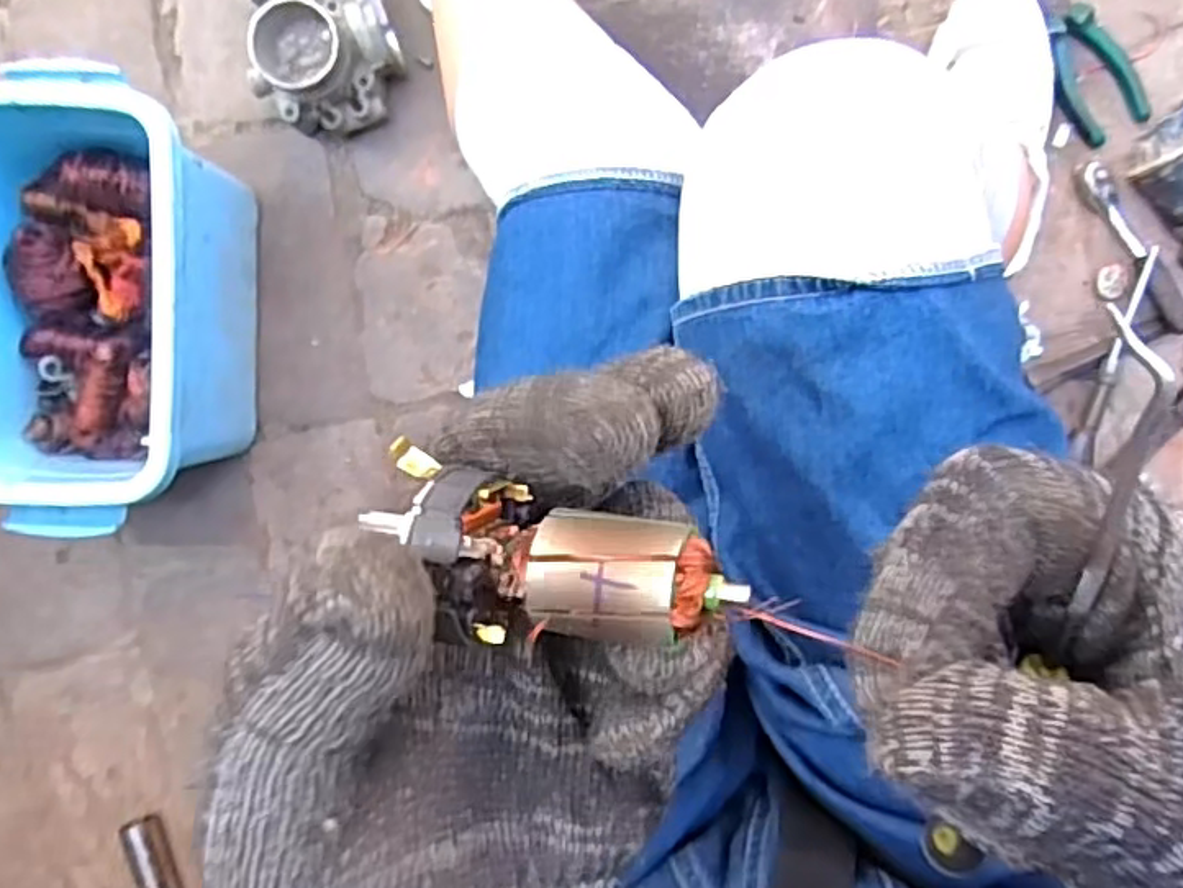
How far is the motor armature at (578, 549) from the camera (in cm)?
16.6
